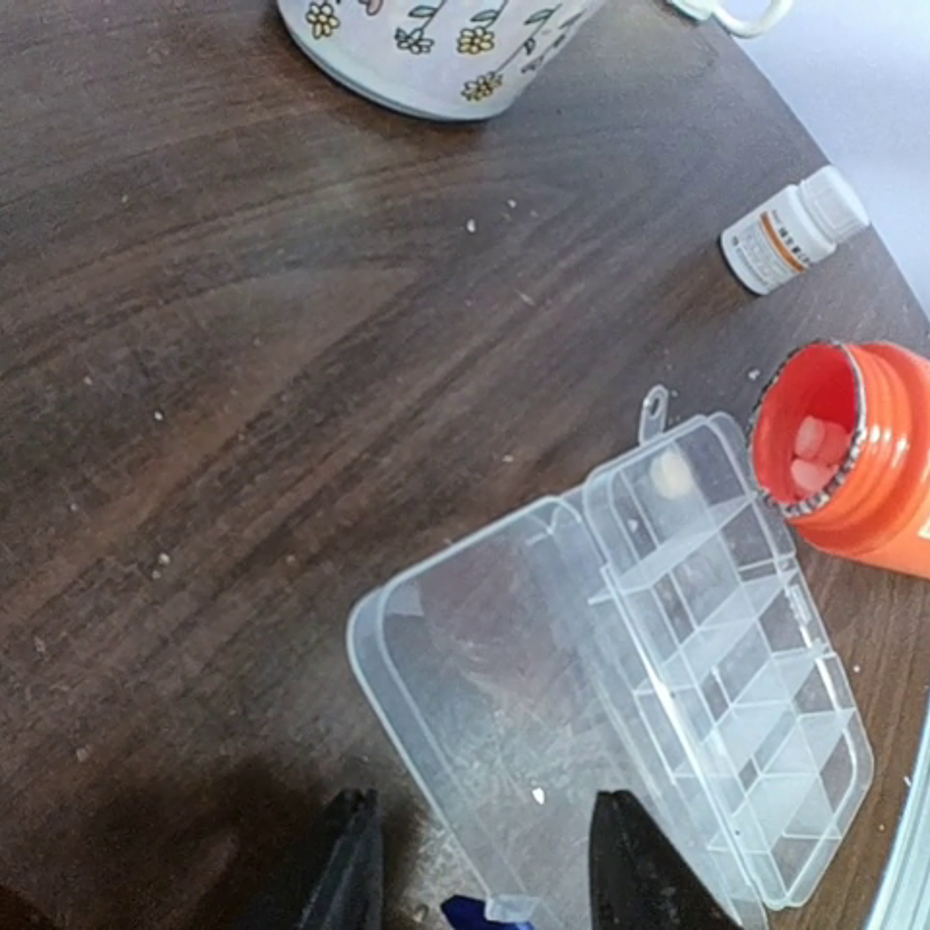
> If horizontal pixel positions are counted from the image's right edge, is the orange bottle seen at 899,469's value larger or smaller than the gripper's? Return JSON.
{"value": "smaller"}
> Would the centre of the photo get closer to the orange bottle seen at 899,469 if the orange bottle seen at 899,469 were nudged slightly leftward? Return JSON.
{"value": "yes"}
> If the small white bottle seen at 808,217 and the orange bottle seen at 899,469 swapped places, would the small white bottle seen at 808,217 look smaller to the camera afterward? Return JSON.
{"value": "no"}
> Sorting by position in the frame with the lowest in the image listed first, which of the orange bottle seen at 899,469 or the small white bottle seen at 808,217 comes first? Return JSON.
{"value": "the orange bottle"}
